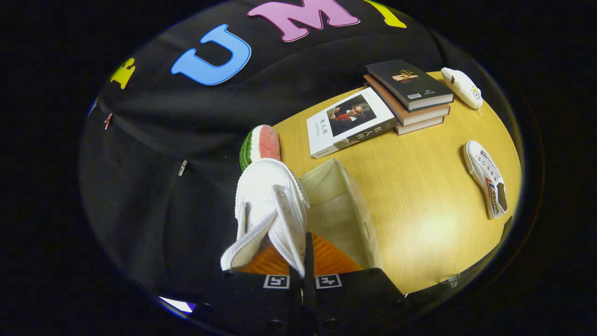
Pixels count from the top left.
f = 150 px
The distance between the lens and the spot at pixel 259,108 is 65.4 cm.
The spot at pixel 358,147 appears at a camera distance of 41.8 cm.
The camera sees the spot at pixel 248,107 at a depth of 63.2 cm.
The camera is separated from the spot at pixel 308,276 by 7.2 cm.
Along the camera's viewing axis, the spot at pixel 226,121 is 67.8 cm out.
